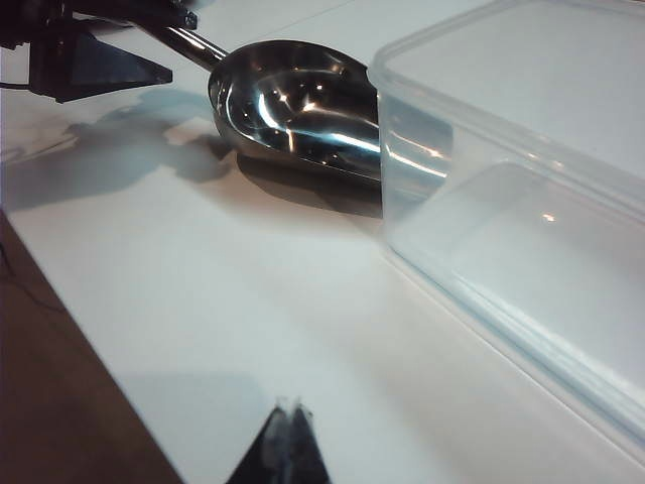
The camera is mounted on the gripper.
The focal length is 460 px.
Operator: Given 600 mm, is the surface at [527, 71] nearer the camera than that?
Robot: yes
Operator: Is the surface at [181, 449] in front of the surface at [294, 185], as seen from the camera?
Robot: yes
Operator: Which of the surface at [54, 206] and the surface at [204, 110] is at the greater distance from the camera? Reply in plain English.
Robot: The surface at [204, 110] is more distant.
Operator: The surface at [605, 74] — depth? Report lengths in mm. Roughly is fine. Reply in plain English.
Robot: Roughly 247 mm from the viewpoint.
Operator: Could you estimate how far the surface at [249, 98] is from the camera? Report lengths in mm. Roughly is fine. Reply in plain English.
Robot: 312 mm or so.
